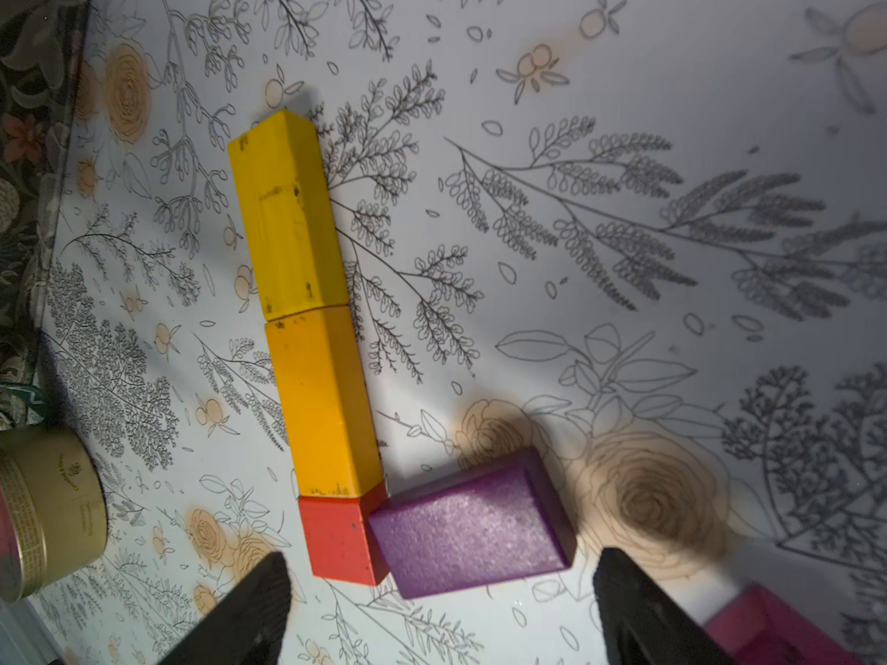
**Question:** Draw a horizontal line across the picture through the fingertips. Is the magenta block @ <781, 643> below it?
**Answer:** Yes.

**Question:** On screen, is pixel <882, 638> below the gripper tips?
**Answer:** Yes.

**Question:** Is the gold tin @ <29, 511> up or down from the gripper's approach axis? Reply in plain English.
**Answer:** In the gripper frame, pointing straight at the gold tin @ <29, 511> requires the gripper to move down.

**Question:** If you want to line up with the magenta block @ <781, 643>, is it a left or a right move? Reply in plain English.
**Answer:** Relative to my fingers, the magenta block @ <781, 643> is on my right.

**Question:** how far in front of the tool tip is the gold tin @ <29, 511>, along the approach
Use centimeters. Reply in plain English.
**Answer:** In the pointing direction, the distance still to close between the jaws and the gold tin @ <29, 511> is 9.5 cm.

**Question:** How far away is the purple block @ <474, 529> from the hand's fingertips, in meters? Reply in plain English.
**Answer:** The gap between the jaw tips and the purple block @ <474, 529> is about 0.020 m.

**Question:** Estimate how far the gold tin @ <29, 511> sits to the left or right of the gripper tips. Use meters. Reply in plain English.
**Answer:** The side offset from the fingertips to the gold tin @ <29, 511> works out to 0.235 m to the left.

